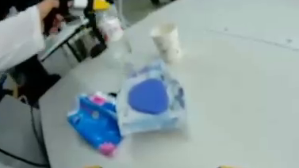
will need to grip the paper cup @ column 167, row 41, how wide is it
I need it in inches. Roughly 2.1 in.
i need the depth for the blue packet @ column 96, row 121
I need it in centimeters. Roughly 30.2 cm.
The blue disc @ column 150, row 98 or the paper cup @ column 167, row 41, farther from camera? The paper cup.
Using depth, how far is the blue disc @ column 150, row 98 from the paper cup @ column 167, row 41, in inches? Roughly 5.8 in.
